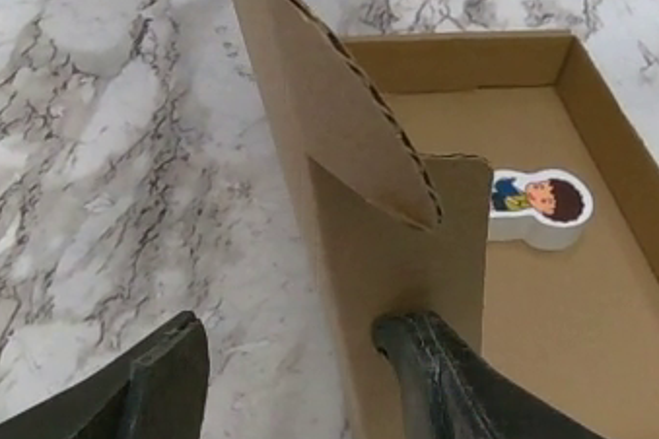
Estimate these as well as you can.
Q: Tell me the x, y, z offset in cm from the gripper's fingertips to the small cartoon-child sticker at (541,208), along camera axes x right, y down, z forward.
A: (8.5, -2.8, 14.7)
